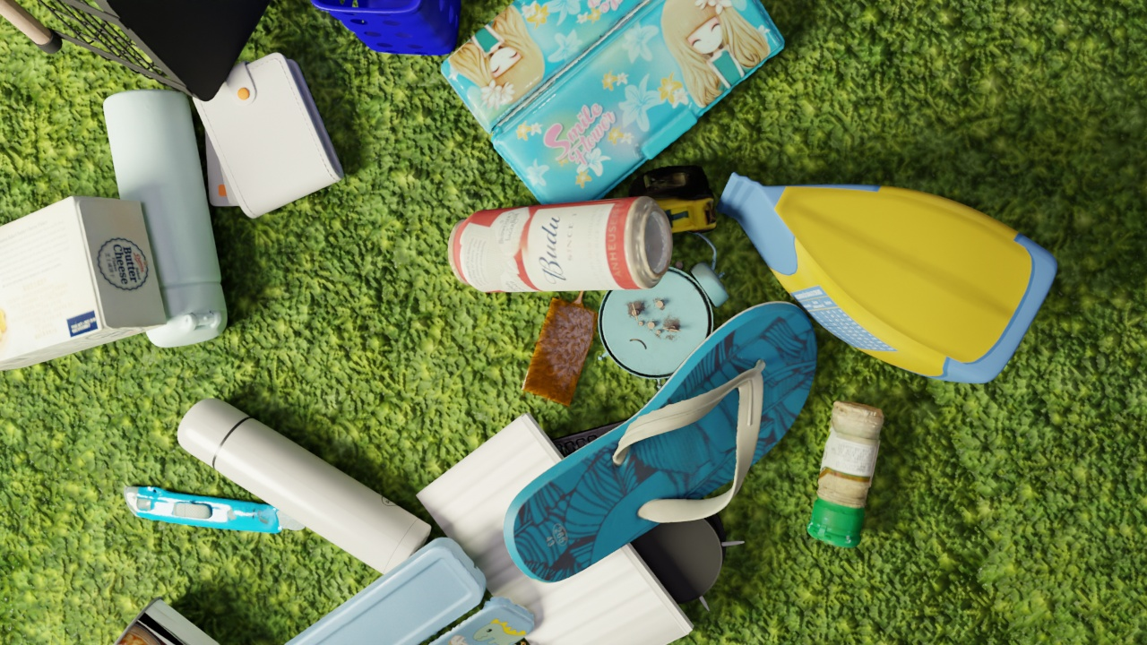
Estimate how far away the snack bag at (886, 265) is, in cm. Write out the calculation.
Opposite edges: (727, 184), (1026, 334)
Real size across the line of sight ≈ 23.8 cm
Size in the image = sqrt((1026 - 727)^2 + (334 - 184)^2) = 335 px
Focal length ≈ 820 px
Depth = focal length * real size / size in the image = 820 * 23.8 / 335 = 58.3 cm
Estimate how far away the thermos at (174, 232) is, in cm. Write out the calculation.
Opposite edges: (143, 90), (192, 344)
Real size across the line of sight ≈ 21.6 cm
Size in the image = sqrt((192 - 143)^2 + (344 - 90)^2) = 259 px
Depth = focal length * real size / size in the image = 820 * 21.6 / 259 = 68.4 cm
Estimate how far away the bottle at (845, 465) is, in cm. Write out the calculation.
Opposite edges: (861, 403), (832, 545)
Real size across the line of sight ≈ 11.4 cm
Size in the image = sqrt((861 - 832)^2 + (545 - 403)^2) = 145 px
Depth = focal length * real size / size in the image = 820 * 11.4 / 145 = 64.5 cm
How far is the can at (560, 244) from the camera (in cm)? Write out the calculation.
Opposite edges: (448, 257), (671, 240)
Real size across the line of sight ≈ 17.1 cm
Size in the image = sqrt((671 - 448)^2 + (257 - 240)^2) = 224 px
Depth = focal length * real size / size in the image = 820 * 17.1 / 224 = 62.6 cm
